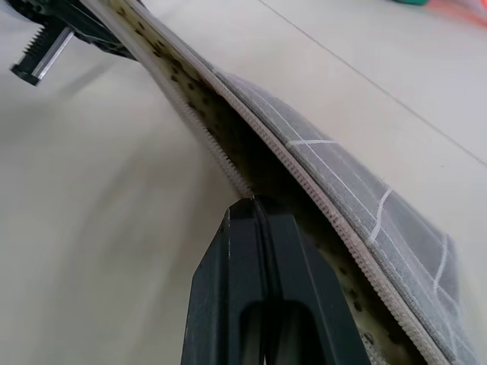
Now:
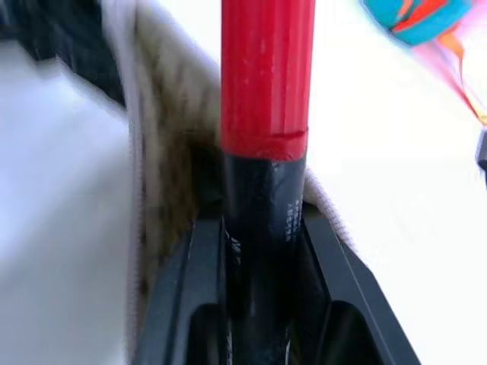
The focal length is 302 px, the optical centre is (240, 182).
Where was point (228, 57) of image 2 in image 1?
moved
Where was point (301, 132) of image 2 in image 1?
moved
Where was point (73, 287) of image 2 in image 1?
[141, 246]
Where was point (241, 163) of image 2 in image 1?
moved
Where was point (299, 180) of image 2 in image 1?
moved
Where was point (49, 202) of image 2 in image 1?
[110, 187]
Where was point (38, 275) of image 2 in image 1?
[111, 242]
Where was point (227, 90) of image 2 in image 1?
moved
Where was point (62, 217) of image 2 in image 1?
[123, 196]
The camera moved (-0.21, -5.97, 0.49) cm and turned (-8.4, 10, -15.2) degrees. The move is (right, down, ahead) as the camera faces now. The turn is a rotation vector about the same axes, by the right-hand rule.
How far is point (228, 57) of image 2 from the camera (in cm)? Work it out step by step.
Same point in image 1: it moved, so can't triangulate
Estimated depth ≈ 6.1 cm
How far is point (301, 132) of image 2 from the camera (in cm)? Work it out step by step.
Same point in image 1: it moved, so can't triangulate
Estimated depth ≈ 6.5 cm
